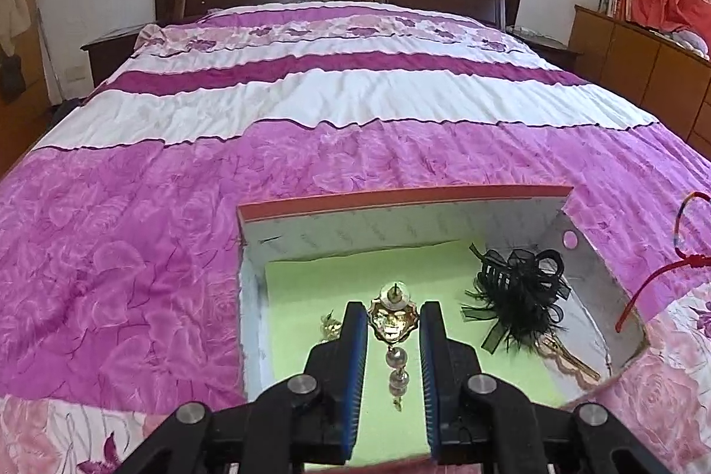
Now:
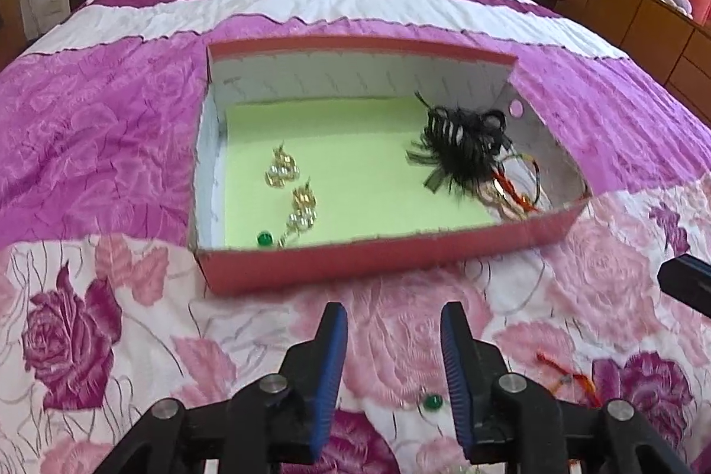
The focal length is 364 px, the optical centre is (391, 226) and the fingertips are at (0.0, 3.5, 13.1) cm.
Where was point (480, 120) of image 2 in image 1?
[537, 266]
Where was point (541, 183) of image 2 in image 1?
[596, 321]
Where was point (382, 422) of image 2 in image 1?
out of view
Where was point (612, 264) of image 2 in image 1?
[663, 395]
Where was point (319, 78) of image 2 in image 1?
[364, 231]
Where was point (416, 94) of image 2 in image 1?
[469, 245]
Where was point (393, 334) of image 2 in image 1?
out of view
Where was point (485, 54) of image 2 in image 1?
[539, 189]
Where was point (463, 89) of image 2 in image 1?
[514, 222]
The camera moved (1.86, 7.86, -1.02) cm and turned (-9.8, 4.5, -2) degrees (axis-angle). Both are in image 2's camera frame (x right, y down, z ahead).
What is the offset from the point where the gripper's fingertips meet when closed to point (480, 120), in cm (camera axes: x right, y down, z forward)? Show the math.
Same point in image 1: (537, 266)
Lens distortion: too large to triangulate
Depth ~ 28.9 cm
Right of the camera ~ 7.4 cm
Down from the camera ~ -8.9 cm
From the fingertips = (right, down, depth) - fingertips = (7.4, -8.9, 28.9) - (0.0, 3.5, 13.1) = (7.4, -12.4, 15.8) cm
If I closed now, would that point be between the fingertips? no
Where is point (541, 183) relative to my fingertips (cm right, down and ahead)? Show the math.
Same point in image 1: (596, 321)
Lens distortion: too large to triangulate
Depth ~ 31.0 cm
Right of the camera ~ 13.7 cm
Down from the camera ~ -3.9 cm
From the fingertips = (right, down, depth) - fingertips = (13.7, -3.9, 31.0) - (0.0, 3.5, 13.1) = (13.7, -7.4, 17.9) cm
If I closed now, would that point be between the fingertips? no
